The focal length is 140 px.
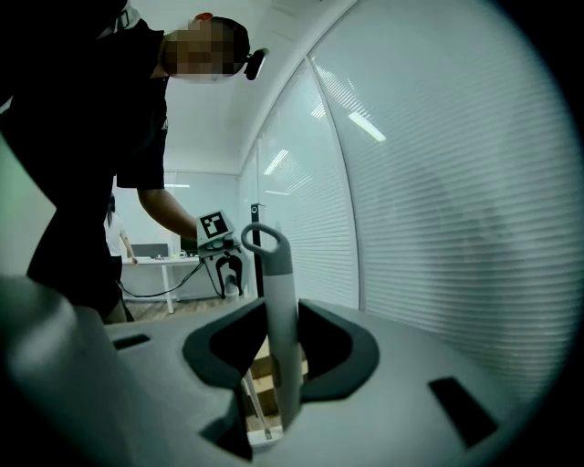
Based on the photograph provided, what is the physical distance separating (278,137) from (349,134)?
0.775m

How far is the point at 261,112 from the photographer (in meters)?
1.394

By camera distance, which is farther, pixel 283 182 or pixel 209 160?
pixel 209 160

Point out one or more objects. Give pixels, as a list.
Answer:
- grey broom handle (273,300)

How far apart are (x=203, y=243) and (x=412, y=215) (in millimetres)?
579

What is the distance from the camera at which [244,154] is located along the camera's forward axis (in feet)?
6.912

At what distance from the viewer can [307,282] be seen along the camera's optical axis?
0.821 meters

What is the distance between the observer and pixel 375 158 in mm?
423

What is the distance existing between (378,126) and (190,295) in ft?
9.935

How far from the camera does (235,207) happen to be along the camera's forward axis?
2.453 metres

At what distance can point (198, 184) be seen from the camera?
2131 mm

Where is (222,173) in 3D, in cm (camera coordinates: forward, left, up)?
(233.8, 124.9, 111.8)

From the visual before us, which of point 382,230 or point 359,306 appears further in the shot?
point 359,306

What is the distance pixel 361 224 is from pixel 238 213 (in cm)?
233.2

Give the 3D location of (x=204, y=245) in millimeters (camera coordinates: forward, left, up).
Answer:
(288, 192, -29)

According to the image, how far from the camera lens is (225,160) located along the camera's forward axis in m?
2.341

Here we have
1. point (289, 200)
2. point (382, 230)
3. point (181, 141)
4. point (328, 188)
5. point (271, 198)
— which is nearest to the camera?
point (382, 230)

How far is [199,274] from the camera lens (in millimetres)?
2137
